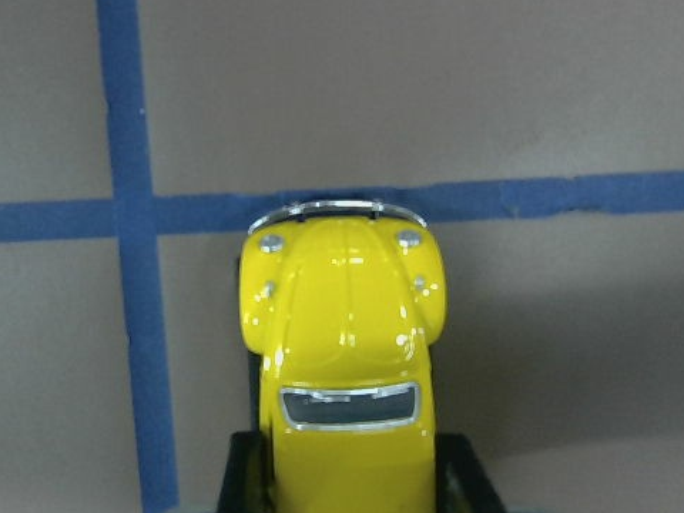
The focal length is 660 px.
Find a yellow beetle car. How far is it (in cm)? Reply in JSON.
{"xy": [342, 277], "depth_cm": 14.4}
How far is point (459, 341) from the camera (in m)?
0.175
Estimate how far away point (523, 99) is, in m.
0.168
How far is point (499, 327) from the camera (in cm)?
17.5
